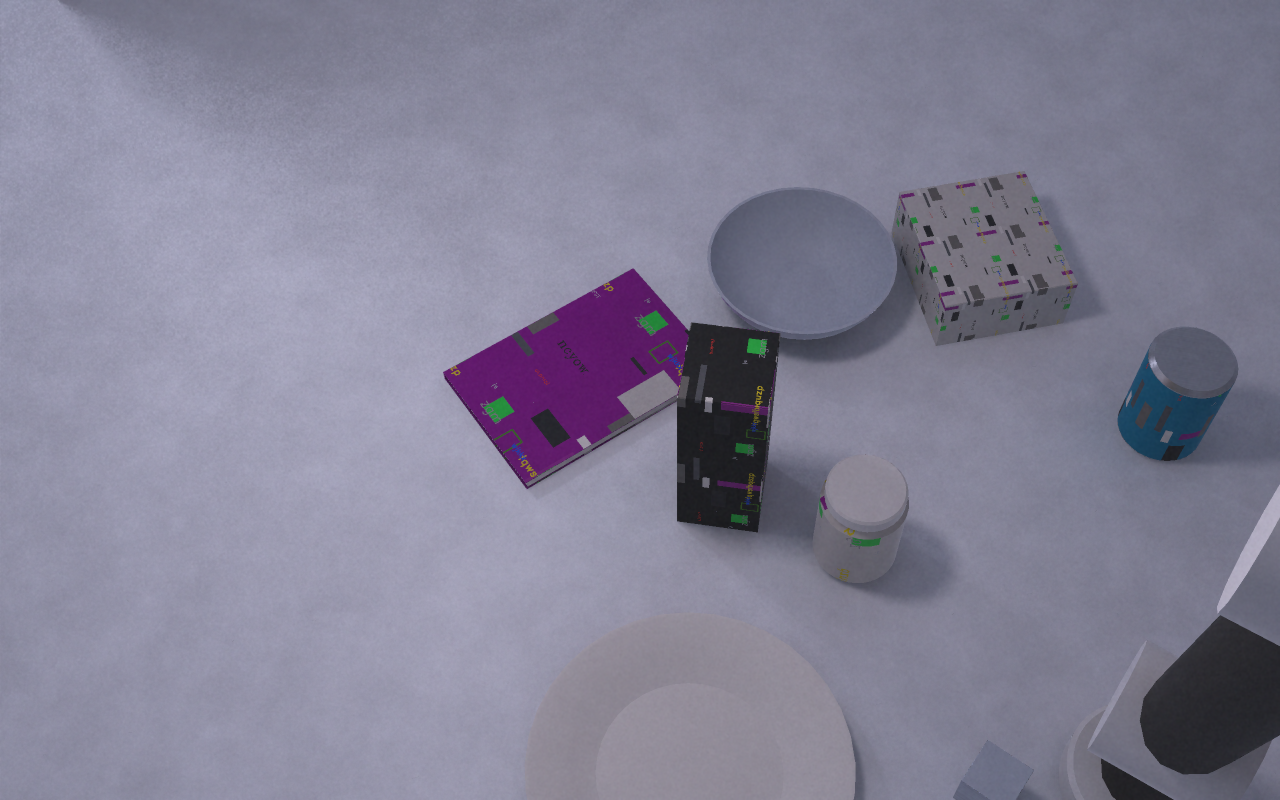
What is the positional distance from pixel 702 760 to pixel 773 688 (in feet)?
0.27

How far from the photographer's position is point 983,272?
4.307ft

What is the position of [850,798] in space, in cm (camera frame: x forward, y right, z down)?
(108.3, 16.1, 30.5)

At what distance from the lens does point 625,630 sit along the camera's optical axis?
1165 millimetres

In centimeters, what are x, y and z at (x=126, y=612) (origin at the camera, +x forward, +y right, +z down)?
(120.8, -43.8, 18.1)

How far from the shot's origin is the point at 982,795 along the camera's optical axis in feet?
3.50

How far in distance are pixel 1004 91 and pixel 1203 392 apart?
0.48m

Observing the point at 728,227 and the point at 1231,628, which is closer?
the point at 1231,628

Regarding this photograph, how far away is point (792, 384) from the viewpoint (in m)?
1.32

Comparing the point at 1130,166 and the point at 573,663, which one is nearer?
the point at 573,663

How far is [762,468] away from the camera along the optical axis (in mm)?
1147

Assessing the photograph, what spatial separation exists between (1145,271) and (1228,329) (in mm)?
96

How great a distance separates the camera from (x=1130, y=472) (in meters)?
1.26

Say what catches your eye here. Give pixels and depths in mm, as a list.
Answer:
- box (725, 425): 1103 mm
- can (1177, 393): 1183 mm

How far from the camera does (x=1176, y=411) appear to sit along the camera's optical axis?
3.940 feet

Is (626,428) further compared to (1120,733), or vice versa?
(626,428)

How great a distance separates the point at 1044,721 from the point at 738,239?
0.54 meters

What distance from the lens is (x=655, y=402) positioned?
51.25 inches
